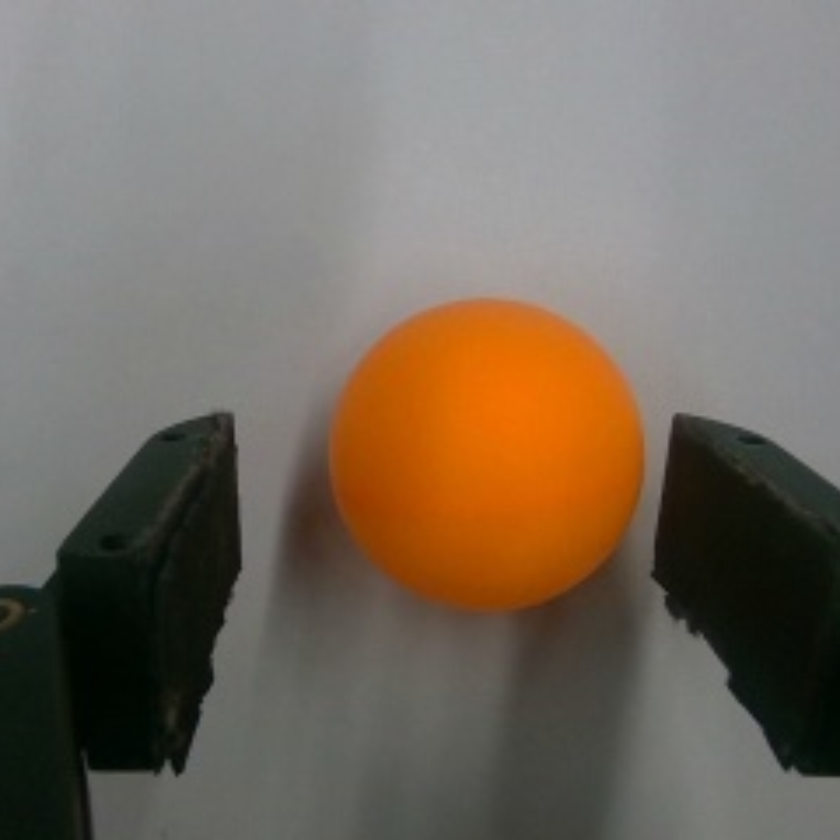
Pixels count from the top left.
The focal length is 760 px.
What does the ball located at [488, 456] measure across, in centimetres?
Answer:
3.9 centimetres
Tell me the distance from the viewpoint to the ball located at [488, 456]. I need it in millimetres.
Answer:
88 millimetres
